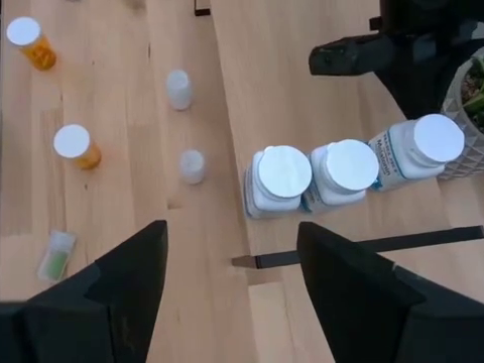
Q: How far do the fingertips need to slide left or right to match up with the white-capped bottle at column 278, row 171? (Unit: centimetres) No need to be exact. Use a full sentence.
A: The off-center distance of the white-capped bottle at column 278, row 171 from the gripper centerline is 4 cm right.
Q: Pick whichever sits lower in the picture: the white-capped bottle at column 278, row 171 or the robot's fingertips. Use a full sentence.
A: In the picture, the robot's fingertips appear lower than the white-capped bottle at column 278, row 171.
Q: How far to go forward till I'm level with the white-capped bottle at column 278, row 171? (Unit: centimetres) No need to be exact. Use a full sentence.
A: Looking down the gripper's axis, the fingertips are behind the white-capped bottle at column 278, row 171 by 13 cm.
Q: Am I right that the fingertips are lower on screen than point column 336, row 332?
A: No.
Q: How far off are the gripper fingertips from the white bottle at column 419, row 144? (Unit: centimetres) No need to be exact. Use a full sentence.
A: The Euclidean distance from the gripper fingertips to the white bottle at column 419, row 144 is 21 cm.
